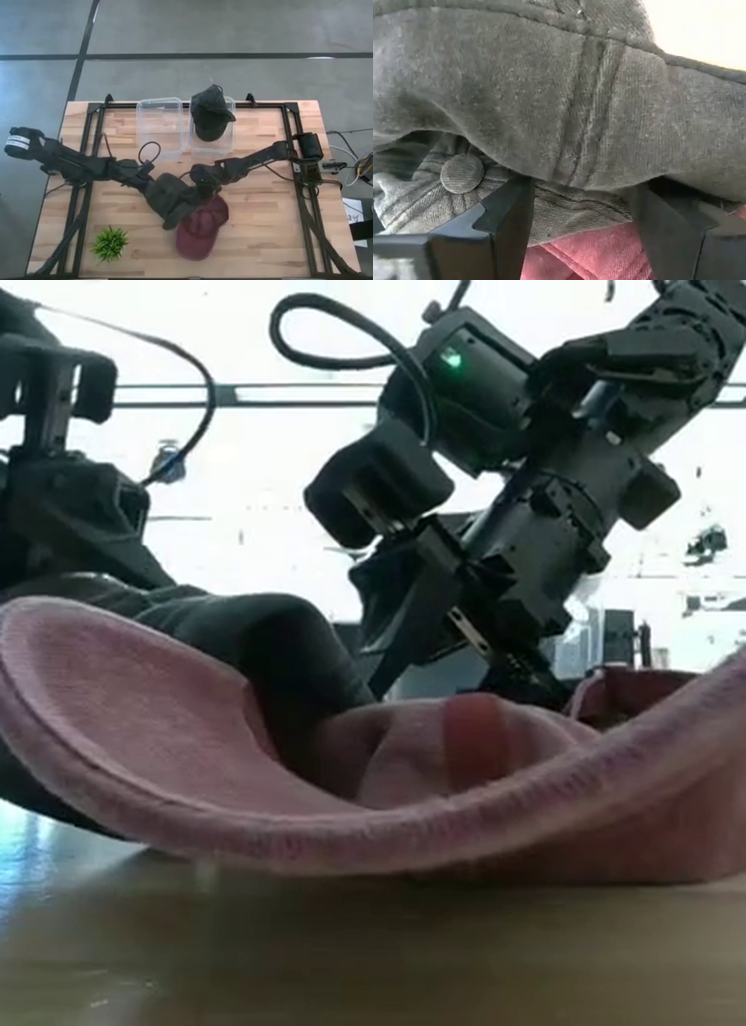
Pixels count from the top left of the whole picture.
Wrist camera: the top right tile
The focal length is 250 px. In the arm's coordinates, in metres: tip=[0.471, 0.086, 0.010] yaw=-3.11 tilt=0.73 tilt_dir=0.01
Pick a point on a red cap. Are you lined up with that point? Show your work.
Red cap: at (586, 260)
Spot straight below the gripper: (586, 184)
Error right in the picture ≈ 0.007 m
Error up in the picture ≈ -0.032 m
Picture right, in the arm's axes = (cos(yaw), sin(yaw)) = (cos(-3.11), sin(-3.11)) = (-1.000, -0.032)
Picture up, in the arm's axes = (-sin(yaw), cos(yaw)) = (0.032, -1.000)
Move = error right × picture right + error up × picture up = 0.007 × (-1.000, -0.032) + (-0.032) × (0.032, -1.000) = (-0.008, 0.032) m
Goal = tip + move = (0.471, 0.086) + (-0.008, 0.032) = (0.463, 0.118) m
Distance to move = √((-0.008)² + 0.032²) = 0.033 m
Lined up (within 0.02 m)? 0.033 ≥ 0.02, so no
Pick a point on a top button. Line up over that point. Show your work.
Top button: at (462, 173)
Spot straight below the gripper: (586, 184)
Error right in the picture ≈ -0.036 m
Error up in the picture ≈ 0.007 m
Picture right, in the arm's axes = (cos(yaw), sin(yaw)) = (cos(-3.11), sin(-3.11)) = (-1.000, -0.032)
Picture up, in the arm's axes = (-sin(yaw), cos(yaw)) = (0.032, -1.000)
Move = error right × picture right + error up × picture up = -0.036 × (-1.000, -0.032) + 0.007 × (0.032, -1.000) = (0.036, -0.006) m
Goal = tip + move = (0.471, 0.086) + (0.036, -0.006) = (0.507, 0.080) m
Distance to move = √(0.036² + (-0.006)²) = 0.036 m
Lined up before moving (within 0.02 m)? 0.036 ≥ 0.02, so no
